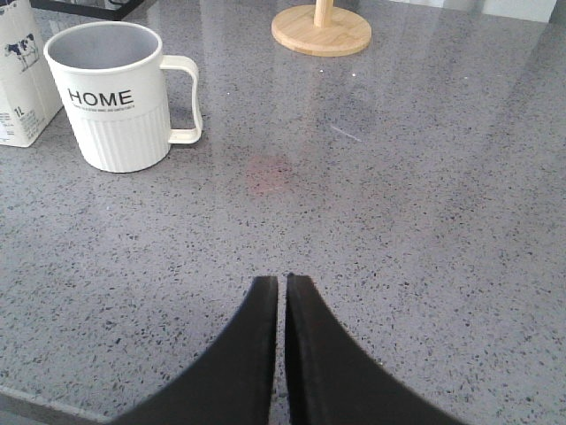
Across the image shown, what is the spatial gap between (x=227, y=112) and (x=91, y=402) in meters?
0.29

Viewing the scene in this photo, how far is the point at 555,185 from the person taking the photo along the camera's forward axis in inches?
15.44

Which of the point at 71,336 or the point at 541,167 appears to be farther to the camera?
the point at 541,167

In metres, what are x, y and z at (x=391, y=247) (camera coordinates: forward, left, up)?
(0.329, -0.084, -0.034)

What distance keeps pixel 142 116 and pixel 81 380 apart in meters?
0.19

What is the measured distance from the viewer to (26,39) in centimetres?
36.1

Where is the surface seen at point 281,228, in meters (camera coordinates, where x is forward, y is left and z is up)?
(0.336, -0.001, -0.021)

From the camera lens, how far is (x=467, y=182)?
0.39 metres

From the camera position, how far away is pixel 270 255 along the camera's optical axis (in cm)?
31.8

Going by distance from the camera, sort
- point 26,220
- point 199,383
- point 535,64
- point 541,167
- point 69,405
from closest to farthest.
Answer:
point 199,383
point 69,405
point 26,220
point 541,167
point 535,64

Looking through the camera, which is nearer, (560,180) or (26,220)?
(26,220)

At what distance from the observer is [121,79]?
31.0 centimetres

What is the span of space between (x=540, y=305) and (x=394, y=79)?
0.30m

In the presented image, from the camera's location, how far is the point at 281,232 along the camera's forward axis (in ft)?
1.10

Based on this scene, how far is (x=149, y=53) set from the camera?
36.0 cm

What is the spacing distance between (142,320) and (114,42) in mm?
232

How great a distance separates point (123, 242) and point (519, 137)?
15.22 inches

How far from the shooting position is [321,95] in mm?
476

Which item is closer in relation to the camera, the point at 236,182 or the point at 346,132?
the point at 236,182

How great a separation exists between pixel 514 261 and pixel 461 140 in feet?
0.49

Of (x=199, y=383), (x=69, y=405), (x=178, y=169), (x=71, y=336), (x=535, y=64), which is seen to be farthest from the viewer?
(x=535, y=64)

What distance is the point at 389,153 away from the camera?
41.0 centimetres

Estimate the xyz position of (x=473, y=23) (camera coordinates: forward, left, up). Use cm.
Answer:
(63.2, -27.8, 25.7)
